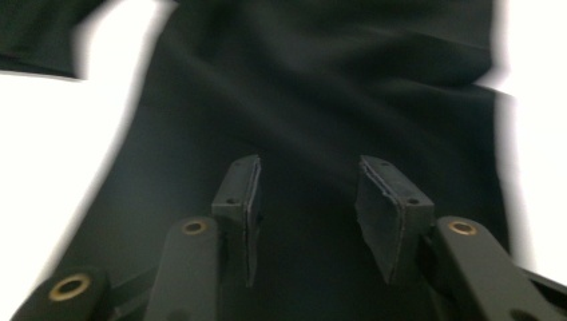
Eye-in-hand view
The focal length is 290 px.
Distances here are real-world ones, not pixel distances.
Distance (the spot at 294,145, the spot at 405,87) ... 3.0 in
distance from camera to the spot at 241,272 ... 2.9 in
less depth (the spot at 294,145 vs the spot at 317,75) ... the spot at 294,145
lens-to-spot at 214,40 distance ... 7.0 in
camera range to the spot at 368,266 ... 4.1 in
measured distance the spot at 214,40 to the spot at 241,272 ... 5.9 in
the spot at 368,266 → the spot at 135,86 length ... 6.0 in
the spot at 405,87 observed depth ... 6.4 in
